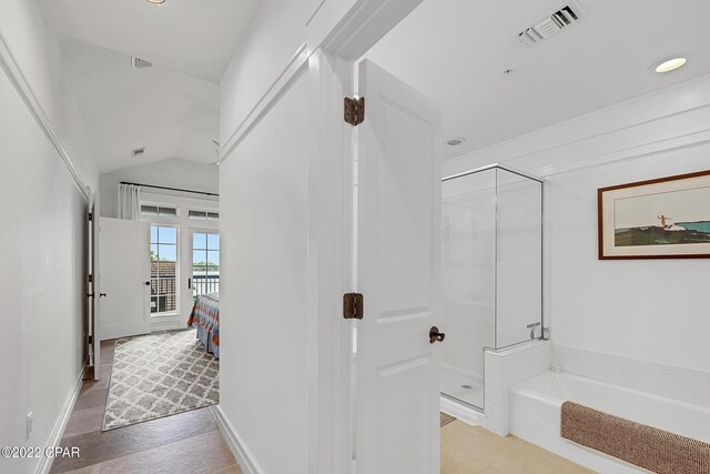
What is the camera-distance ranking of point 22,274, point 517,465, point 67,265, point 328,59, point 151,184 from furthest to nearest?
1. point 151,184
2. point 67,265
3. point 517,465
4. point 22,274
5. point 328,59

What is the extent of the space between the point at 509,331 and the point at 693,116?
2.07 metres

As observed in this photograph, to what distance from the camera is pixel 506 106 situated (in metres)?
2.86

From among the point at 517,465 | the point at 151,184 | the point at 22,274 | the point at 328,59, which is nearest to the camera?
the point at 328,59

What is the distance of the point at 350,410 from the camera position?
130cm

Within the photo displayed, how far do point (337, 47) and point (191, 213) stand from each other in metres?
6.11

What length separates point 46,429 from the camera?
2.14m

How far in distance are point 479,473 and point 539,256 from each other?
1952mm

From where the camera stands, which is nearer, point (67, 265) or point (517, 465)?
point (517, 465)

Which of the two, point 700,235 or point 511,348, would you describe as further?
point 511,348

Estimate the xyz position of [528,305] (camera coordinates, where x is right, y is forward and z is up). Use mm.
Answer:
(1633, 3262, -647)

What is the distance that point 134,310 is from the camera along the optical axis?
5.71m

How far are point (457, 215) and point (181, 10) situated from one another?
9.57ft

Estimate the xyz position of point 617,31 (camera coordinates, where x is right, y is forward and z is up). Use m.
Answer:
(1.49, 1.97, 1.17)

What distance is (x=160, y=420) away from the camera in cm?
276

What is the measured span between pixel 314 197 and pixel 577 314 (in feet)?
9.27

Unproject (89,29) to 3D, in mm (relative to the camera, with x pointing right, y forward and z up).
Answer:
(-1664, 2172, 1299)

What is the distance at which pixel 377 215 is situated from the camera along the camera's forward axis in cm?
136

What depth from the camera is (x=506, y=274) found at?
3309 millimetres

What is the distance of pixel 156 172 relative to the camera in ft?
20.2

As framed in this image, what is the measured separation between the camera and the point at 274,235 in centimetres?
172

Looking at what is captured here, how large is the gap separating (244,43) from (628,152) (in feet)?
9.65

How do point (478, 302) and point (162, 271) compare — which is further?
point (162, 271)
